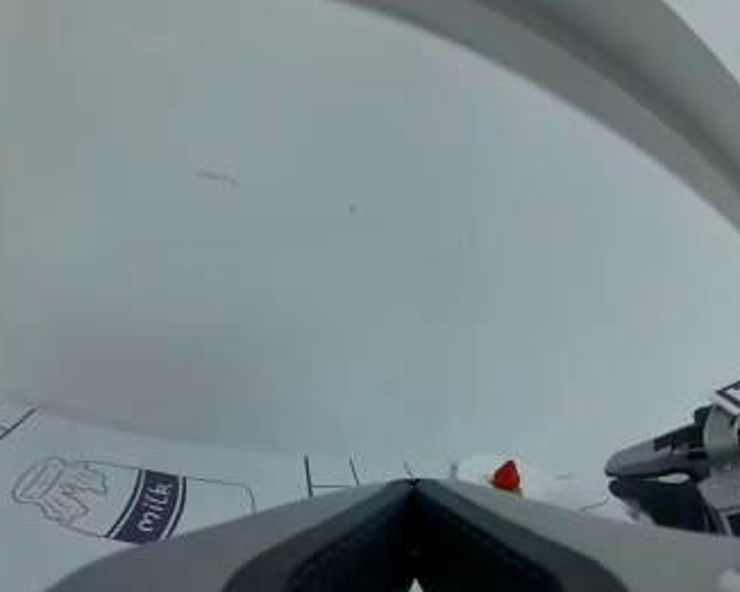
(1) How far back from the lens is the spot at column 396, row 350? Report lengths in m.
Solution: 0.460 m
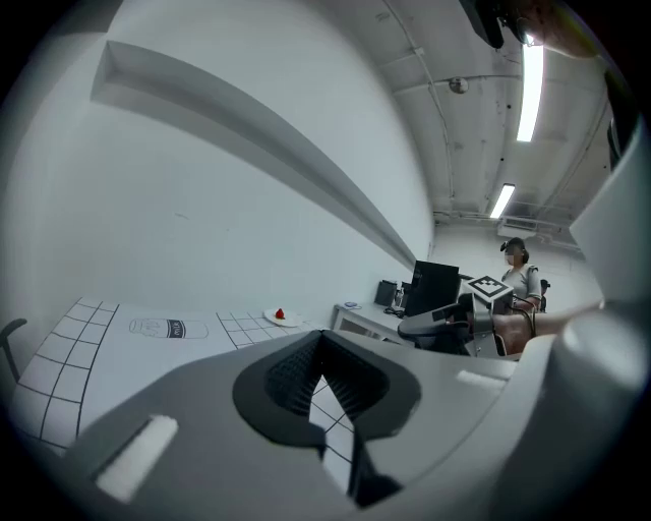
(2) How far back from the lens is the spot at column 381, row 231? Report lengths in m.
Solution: 1.356 m
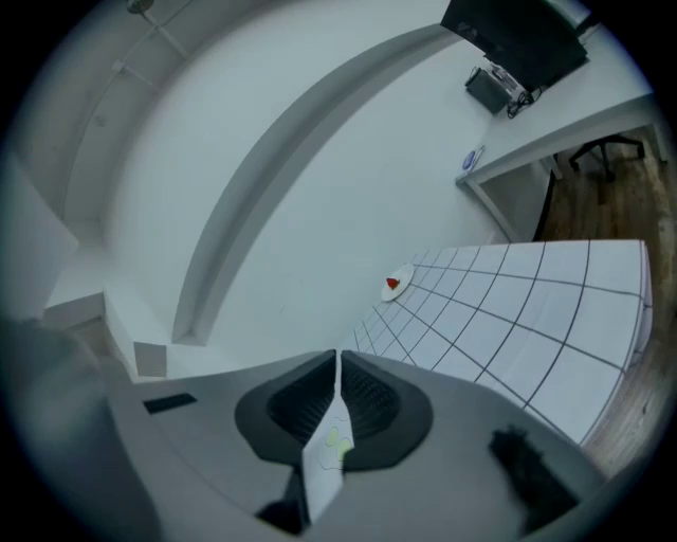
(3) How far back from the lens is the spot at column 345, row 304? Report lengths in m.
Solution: 0.683 m
